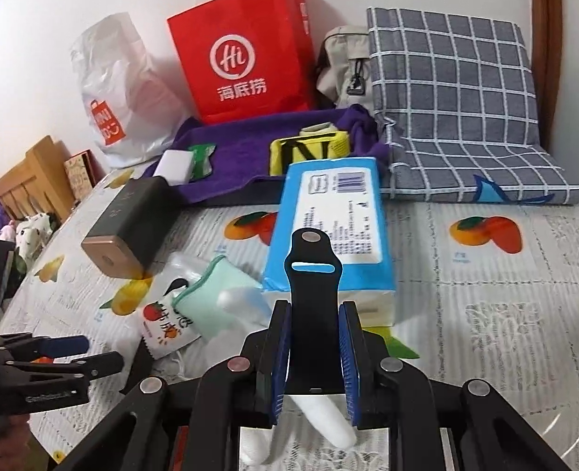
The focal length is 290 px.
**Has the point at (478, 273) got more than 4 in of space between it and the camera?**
yep

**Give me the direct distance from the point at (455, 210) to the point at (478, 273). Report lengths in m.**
Roughly 0.085 m.

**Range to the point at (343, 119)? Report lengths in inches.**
The point at (343, 119) sits about 15.9 in away.

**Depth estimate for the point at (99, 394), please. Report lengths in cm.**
The camera is 20.2 cm from the point at (99, 394).

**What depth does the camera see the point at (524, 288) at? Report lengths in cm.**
I'd say 18.9 cm.

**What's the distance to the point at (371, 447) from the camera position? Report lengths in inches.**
The point at (371, 447) sits about 5.6 in away.

